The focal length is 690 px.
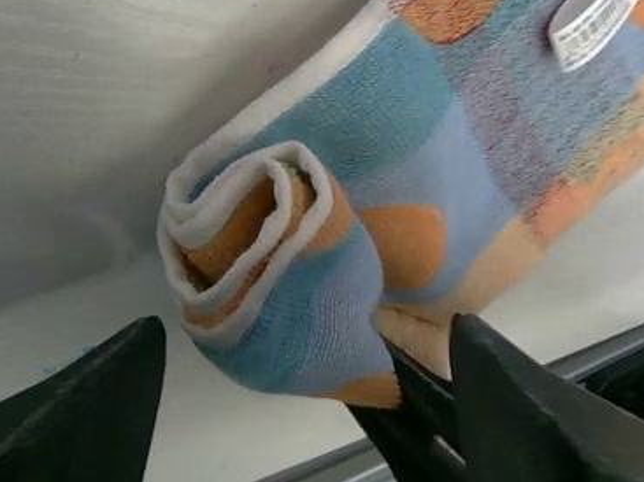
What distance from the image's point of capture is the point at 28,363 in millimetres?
166

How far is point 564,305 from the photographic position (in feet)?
1.20

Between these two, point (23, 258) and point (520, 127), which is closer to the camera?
point (23, 258)

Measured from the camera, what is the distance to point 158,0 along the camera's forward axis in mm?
135

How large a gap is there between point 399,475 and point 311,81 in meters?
0.10

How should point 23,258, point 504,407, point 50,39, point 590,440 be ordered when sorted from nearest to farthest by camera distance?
point 590,440 < point 504,407 < point 50,39 < point 23,258

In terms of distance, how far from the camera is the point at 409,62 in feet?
0.54

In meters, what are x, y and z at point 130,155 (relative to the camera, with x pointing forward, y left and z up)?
(0.151, 0.042, 0.019)

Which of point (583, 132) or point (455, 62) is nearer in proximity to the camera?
point (455, 62)

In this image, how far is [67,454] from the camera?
0.10 m

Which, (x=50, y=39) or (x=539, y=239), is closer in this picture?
(x=50, y=39)

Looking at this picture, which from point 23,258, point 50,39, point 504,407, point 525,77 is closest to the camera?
point 504,407

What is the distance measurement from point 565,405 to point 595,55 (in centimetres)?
14.2

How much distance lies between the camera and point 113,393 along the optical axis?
0.373 ft

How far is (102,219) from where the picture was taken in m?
0.16

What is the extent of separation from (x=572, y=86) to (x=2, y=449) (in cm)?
18.2

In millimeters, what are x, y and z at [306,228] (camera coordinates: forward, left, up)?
(145, 3, 3)

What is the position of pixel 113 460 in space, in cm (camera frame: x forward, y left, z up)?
(11.4, 3.4, -3.6)

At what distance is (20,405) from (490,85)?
0.14 meters

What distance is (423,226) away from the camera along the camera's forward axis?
7.55 inches

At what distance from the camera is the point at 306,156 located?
14.9 centimetres

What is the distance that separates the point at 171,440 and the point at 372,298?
0.09 metres
